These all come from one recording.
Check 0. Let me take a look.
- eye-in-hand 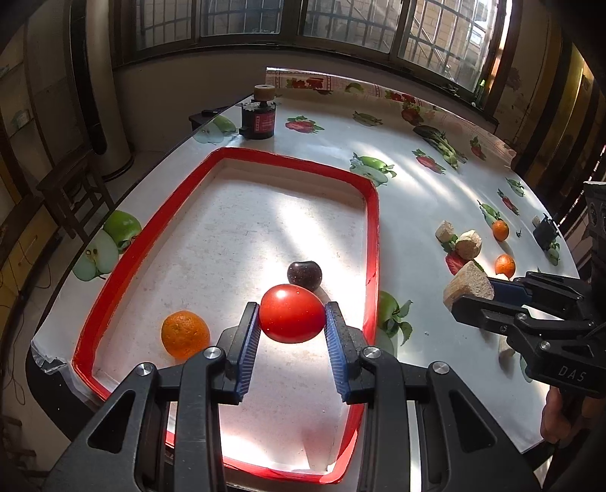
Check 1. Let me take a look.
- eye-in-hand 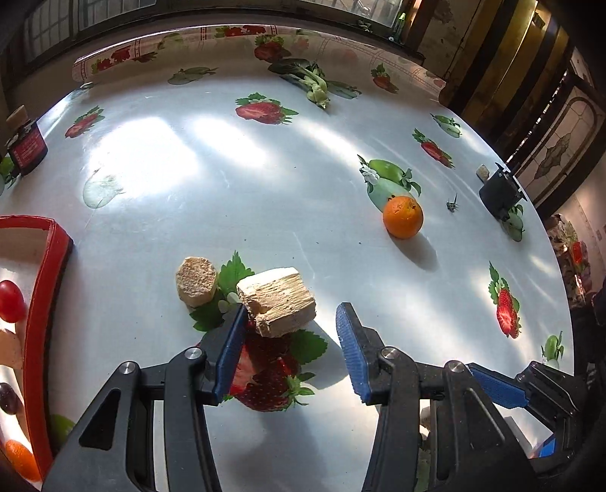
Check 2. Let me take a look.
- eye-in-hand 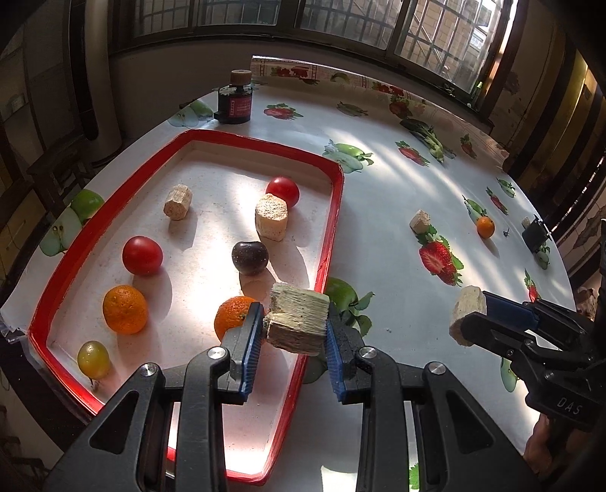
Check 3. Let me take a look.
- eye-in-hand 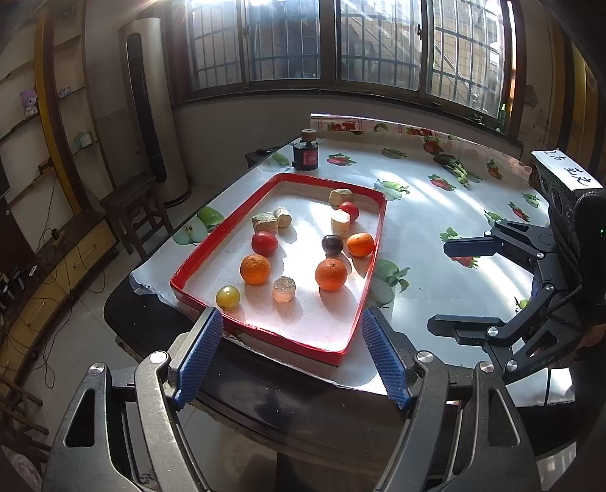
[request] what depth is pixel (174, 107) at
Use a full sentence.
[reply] The estimated depth of pixel (174, 107) from the camera is 65.0 inches.
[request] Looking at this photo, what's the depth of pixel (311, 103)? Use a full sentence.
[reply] From the lens, pixel (311, 103) is about 52.8 inches away.
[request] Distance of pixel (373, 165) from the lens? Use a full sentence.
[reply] Along the camera's viewing axis, pixel (373, 165) is 21.2 inches out.
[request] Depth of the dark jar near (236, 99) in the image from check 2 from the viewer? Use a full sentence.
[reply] Measured from the camera, the dark jar near (236, 99) in the image from check 2 is 12.1 inches away.
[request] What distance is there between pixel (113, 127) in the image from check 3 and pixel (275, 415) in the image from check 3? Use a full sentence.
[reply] The distance from pixel (113, 127) in the image from check 3 to pixel (275, 415) in the image from check 3 is 83.3 inches.
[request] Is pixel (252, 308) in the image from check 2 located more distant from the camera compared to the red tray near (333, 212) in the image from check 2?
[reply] Nope.
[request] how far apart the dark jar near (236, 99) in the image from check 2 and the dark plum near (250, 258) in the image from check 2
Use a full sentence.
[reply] The direct distance between the dark jar near (236, 99) in the image from check 2 and the dark plum near (250, 258) in the image from check 2 works out to 11.2 inches.
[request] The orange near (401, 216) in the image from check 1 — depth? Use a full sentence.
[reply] The depth of the orange near (401, 216) in the image from check 1 is 6.5 inches.
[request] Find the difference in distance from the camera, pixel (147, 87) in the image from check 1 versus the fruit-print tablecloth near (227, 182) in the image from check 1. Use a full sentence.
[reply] The distance from the camera to pixel (147, 87) in the image from check 1 exceeds that to the fruit-print tablecloth near (227, 182) in the image from check 1 by 3.2 inches.
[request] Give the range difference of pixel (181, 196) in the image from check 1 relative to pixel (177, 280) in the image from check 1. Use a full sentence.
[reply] The range offset of pixel (181, 196) in the image from check 1 beyond pixel (177, 280) in the image from check 1 is 2.0 inches.
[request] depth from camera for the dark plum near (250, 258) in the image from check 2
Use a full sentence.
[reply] Measured from the camera, the dark plum near (250, 258) in the image from check 2 is 6.6 inches away.
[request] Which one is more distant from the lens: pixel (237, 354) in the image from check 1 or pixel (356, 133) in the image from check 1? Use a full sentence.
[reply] Between pixel (237, 354) in the image from check 1 and pixel (356, 133) in the image from check 1, the one lying at greater depth is pixel (356, 133) in the image from check 1.
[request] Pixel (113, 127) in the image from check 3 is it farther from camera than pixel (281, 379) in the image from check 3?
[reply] Yep.
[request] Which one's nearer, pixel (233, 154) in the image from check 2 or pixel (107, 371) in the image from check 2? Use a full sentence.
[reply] Out of pixel (233, 154) in the image from check 2 and pixel (107, 371) in the image from check 2, closest to the camera is pixel (107, 371) in the image from check 2.
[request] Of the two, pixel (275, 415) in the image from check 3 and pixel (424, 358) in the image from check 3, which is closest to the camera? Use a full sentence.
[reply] Of pixel (275, 415) in the image from check 3 and pixel (424, 358) in the image from check 3, the camera is closer to pixel (424, 358) in the image from check 3.
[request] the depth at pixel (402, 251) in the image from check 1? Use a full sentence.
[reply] The estimated depth of pixel (402, 251) in the image from check 1 from the camera is 7.0 inches.
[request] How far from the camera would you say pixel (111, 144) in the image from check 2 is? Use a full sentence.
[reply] The camera is separated from pixel (111, 144) in the image from check 2 by 51.7 inches.
